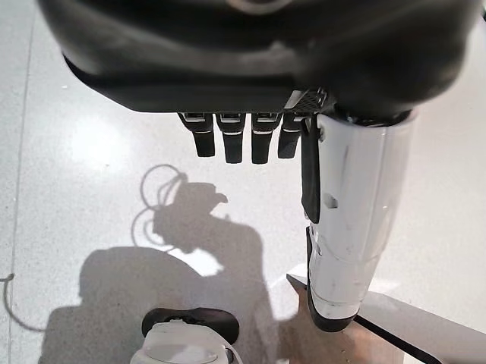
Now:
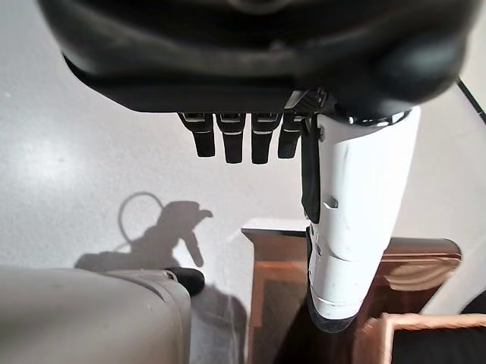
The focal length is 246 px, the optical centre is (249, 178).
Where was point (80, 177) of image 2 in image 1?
[117, 191]
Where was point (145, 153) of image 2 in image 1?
[188, 172]
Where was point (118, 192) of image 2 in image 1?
[152, 212]
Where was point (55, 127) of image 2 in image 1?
[101, 132]
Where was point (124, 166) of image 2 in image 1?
[163, 184]
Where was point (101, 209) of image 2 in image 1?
[132, 230]
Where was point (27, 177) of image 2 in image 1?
[63, 184]
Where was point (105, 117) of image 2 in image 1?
[152, 127]
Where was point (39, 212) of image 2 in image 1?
[68, 224]
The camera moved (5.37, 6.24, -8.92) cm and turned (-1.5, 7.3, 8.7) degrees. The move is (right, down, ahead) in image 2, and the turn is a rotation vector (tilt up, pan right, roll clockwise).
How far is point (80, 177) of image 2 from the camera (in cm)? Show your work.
In image 1: (117, 191)
Lens distortion: small
Without the rotation = (117, 191) rotated by (1.5, -7.3, -8.7) degrees = (77, 209)
Shift in y = 209 − 177 = 32 px
Pixels from centre = 209 − 178 = 31 px
Depth = (focal length × move down − pixels from centre × move ahead) ÷ shift = (246 × 6.24 − 31 × (-8.92)) ÷ 32 = (1535.04 − (-276.52)) ÷ 32 = 1811.56 ÷ 32 = 56.6 cm
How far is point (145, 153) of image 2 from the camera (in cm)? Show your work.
In image 1: (188, 172)
Lens distortion: small
Without the rotation = (188, 172) rotated by (1.5, -7.3, -8.7) degrees = (153, 177)
Shift in y = 177 − 153 = 24 px
Pixels from centre = 177 − 178 = -1 px
Depth = (focal length × move down − pixels from centre × move ahead) ÷ shift = (246 × 6.24 − (-1) × (-8.92)) ÷ 24 = (1535.04 − 8.92) ÷ 24 = 1526.12 ÷ 24 = 63.6 cm
